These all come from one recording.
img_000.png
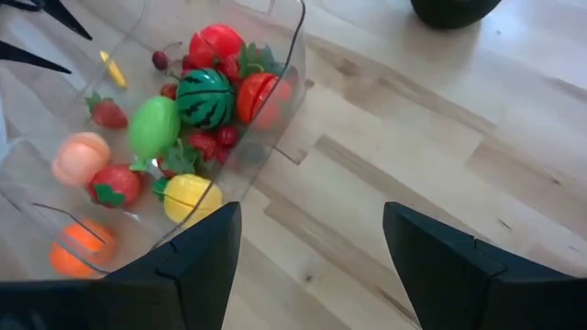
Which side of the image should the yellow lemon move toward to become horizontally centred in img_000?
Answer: right
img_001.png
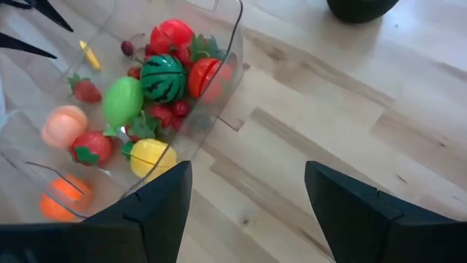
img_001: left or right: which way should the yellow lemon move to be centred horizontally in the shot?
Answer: right
